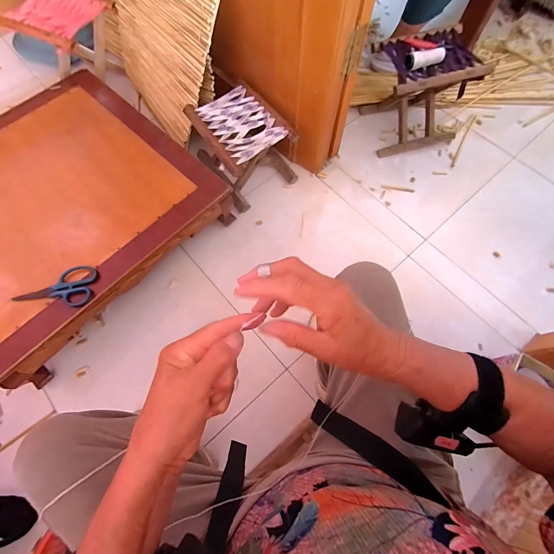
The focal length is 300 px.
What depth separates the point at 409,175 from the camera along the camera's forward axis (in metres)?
0.98

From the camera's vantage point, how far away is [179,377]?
0.22 metres

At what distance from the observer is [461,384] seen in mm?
249

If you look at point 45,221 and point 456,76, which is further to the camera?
point 456,76

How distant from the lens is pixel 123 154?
0.80 m

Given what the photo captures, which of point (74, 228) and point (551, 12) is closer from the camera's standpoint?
point (74, 228)

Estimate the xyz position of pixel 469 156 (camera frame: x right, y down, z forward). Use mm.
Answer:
(639, -399, 992)

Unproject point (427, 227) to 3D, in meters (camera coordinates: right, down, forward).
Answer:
(0.458, -0.150, 0.908)

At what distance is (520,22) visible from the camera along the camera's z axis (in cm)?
118.4

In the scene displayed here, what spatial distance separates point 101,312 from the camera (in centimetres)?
81.9

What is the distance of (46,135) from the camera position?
0.81 meters

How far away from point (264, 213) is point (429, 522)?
821 millimetres

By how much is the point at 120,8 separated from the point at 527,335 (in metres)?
1.47

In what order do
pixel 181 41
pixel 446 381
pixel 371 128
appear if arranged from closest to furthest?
pixel 446 381 → pixel 181 41 → pixel 371 128

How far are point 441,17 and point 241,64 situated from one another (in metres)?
0.66

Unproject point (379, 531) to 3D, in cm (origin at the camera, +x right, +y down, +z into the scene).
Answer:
(7.8, 19.4, 22.8)

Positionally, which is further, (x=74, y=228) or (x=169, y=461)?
(x=74, y=228)

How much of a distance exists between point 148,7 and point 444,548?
1180mm

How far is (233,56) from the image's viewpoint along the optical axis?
0.88m

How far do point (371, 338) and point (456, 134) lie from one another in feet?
3.55

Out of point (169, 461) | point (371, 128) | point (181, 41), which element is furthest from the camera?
point (371, 128)

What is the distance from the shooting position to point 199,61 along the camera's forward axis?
776mm

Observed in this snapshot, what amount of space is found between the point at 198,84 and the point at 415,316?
0.86m
